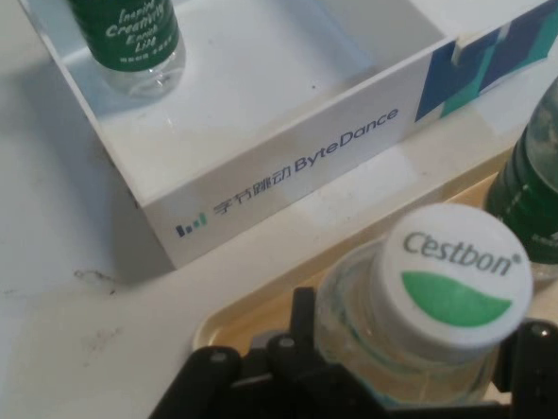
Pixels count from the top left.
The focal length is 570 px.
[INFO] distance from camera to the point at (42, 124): 40 cm.
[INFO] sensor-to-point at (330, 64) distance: 41 cm.
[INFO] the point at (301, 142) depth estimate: 31 cm.
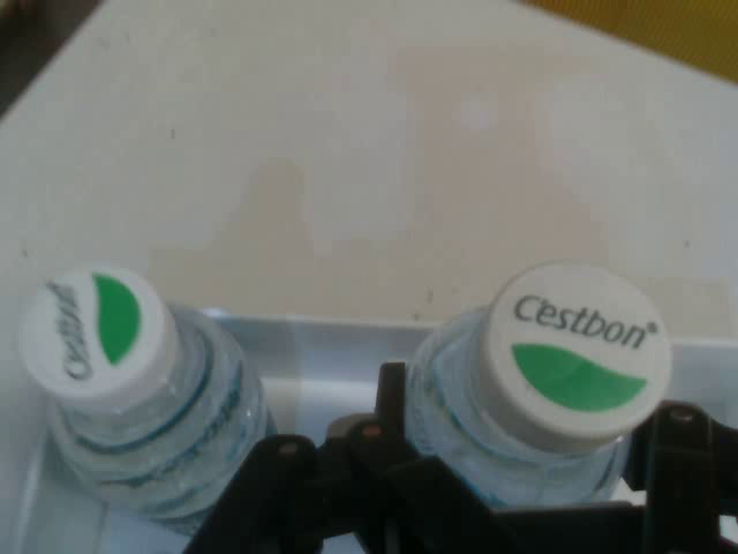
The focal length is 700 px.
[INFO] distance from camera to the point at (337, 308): 37 cm.
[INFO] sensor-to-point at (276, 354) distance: 32 cm.
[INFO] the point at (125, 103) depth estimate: 41 cm.
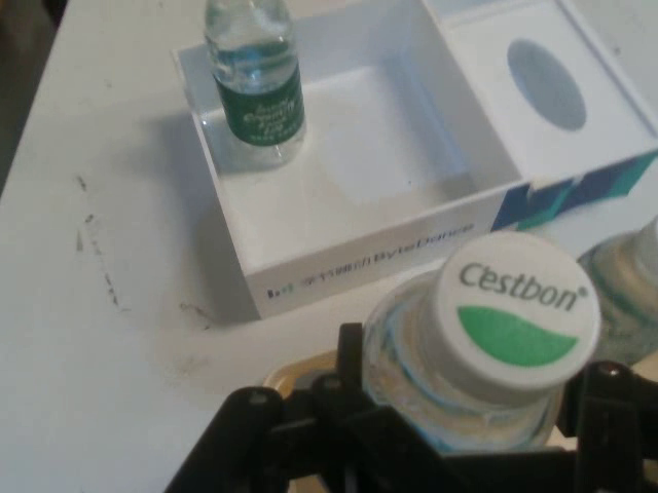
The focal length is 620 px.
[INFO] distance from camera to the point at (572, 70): 46 cm.
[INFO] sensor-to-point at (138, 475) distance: 40 cm.
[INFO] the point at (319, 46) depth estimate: 51 cm.
